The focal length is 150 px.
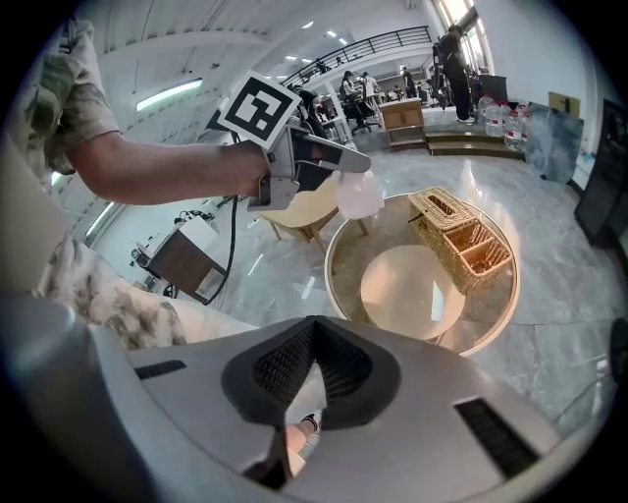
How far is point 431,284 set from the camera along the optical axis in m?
0.539

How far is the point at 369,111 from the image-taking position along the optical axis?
2372 mm

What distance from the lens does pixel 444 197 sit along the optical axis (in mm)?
352

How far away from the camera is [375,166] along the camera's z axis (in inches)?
78.86

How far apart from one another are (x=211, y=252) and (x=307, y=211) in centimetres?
251.6

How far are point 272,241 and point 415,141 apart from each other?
271.1 centimetres

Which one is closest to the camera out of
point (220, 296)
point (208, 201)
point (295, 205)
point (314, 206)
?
point (314, 206)

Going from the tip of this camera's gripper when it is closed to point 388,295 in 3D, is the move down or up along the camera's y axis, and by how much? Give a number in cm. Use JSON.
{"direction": "down", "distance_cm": 16.4}

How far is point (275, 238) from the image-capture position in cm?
175.5

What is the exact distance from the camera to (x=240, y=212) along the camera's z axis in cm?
320.2

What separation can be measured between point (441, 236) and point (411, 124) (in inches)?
100.80

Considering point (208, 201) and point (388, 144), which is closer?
point (388, 144)

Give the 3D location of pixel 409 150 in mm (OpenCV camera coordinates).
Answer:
(1523, -1571, 1972)

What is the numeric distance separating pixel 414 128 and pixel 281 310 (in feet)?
10.312

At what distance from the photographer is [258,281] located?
1.361 m

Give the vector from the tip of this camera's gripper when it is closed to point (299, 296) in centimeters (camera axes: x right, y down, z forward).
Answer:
(-12.3, 31.9, 95.9)

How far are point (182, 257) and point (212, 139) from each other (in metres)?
6.237

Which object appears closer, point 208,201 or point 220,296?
point 220,296

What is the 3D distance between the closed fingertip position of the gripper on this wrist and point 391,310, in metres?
0.589

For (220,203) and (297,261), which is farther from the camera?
(220,203)

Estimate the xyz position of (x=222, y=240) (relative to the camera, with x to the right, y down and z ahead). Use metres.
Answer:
(-1.836, -0.114, 2.589)

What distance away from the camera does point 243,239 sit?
84.49 inches

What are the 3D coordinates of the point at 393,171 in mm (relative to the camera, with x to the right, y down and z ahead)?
(1001, -974, 1698)

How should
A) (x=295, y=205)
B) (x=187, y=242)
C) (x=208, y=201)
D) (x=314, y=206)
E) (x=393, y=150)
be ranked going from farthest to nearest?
(x=208, y=201) → (x=393, y=150) → (x=187, y=242) → (x=295, y=205) → (x=314, y=206)

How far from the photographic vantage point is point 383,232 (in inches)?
27.17

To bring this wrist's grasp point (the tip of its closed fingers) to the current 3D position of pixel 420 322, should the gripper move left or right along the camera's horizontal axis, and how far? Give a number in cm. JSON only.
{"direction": "right", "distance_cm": 40.7}

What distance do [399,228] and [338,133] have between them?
8.344 ft
